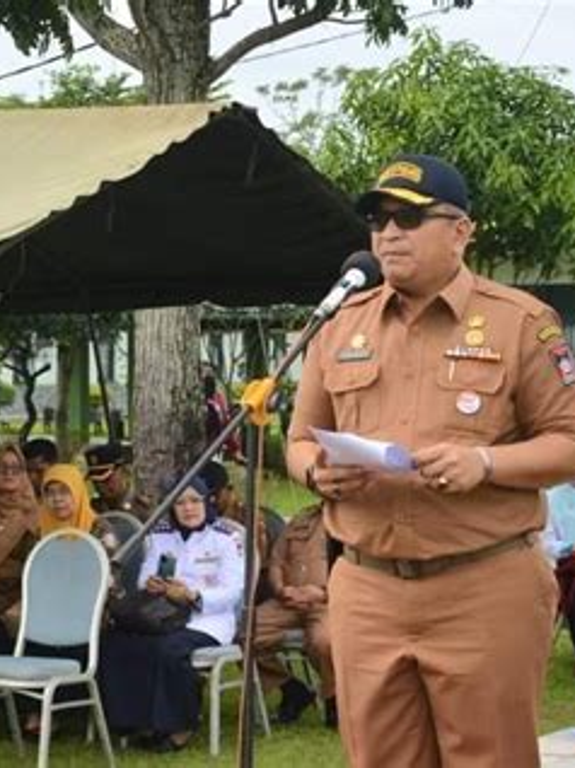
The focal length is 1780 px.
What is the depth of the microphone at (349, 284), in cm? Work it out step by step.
Edges: (313, 313), (380, 267)
Physical size parallel to the image plane: about 18.9 cm
Apparent size = sqrt((380 - 313)^2 + (313 - 267)^2) = 81 px
Depth = focal length * physical size / apparent size = 1780 * 18.9 / 81 = 415.3 cm
